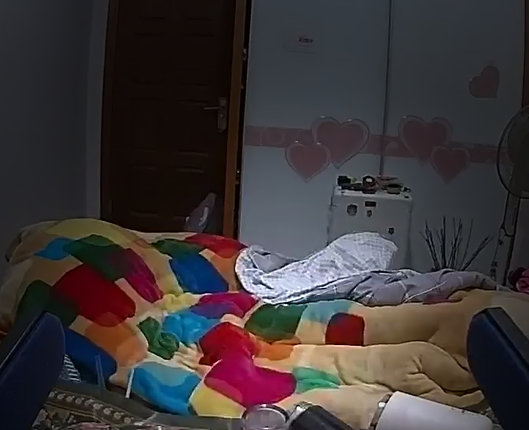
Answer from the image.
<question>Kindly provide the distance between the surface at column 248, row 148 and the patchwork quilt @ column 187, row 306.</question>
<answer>1.38 metres.</answer>
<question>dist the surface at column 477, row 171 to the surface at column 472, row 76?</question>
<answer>0.50 metres.</answer>
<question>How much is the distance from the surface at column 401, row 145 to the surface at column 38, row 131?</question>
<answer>1.87 metres.</answer>
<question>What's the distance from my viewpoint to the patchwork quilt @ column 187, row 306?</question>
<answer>1.14 metres.</answer>
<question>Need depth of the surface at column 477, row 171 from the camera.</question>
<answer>2.34 metres.</answer>
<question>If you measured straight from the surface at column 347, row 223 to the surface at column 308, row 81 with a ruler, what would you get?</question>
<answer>0.74 metres.</answer>
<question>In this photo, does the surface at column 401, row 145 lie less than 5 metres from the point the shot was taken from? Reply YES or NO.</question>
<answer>YES.</answer>
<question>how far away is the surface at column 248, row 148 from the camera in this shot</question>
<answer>2.39 metres.</answer>
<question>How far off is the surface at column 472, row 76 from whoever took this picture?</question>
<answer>2.24 metres.</answer>
